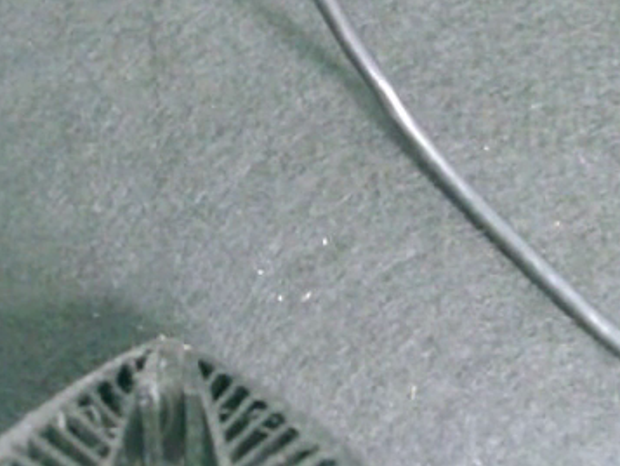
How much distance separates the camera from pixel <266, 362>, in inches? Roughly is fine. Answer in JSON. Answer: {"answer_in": 6}
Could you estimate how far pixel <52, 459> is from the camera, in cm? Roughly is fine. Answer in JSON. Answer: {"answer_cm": 10}
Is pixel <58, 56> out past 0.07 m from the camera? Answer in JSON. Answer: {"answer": true}
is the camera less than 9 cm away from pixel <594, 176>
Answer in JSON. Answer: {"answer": false}
